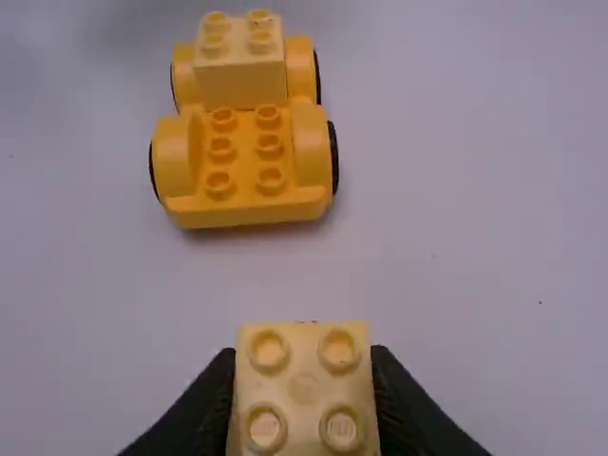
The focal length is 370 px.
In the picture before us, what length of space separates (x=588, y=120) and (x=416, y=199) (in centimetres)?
9.6

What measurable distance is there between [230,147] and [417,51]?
135mm

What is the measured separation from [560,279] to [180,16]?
0.249 meters

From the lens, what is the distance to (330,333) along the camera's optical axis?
88 mm

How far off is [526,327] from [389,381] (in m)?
0.063

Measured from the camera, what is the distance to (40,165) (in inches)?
6.22

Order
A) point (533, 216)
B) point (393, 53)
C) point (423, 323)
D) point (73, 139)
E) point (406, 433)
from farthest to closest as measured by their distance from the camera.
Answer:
point (393, 53)
point (73, 139)
point (533, 216)
point (423, 323)
point (406, 433)

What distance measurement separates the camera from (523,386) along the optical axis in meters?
0.102

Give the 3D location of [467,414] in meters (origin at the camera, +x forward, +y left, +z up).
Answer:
(0.098, -0.043, -0.048)

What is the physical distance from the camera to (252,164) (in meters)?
0.125

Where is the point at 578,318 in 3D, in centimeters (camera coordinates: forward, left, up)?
(11.2, -8.3, -2.6)

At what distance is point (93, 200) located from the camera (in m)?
0.145

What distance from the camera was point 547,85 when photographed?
18.1cm

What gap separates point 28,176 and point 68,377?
0.094m

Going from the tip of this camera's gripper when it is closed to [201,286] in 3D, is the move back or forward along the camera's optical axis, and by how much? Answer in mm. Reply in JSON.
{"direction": "forward", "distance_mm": 27}

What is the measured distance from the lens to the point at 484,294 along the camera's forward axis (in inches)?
4.63

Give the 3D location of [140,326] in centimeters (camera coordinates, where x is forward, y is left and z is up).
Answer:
(11.5, 5.1, -2.9)

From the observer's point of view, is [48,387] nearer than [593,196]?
Yes

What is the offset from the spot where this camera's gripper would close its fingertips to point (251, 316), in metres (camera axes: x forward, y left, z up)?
(0.021, 0.017, 0.009)

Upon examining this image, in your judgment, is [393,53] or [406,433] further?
[393,53]

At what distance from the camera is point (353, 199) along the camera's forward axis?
14.2 centimetres

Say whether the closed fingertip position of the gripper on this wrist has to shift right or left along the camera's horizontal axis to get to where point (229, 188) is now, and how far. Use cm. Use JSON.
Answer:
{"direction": "left", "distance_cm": 2.4}

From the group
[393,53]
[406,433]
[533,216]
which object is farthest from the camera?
[393,53]

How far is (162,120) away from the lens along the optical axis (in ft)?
0.407

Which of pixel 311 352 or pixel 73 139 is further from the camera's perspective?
pixel 73 139

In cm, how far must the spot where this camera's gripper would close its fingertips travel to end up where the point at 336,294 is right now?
3.0

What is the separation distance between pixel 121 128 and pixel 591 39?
0.252m
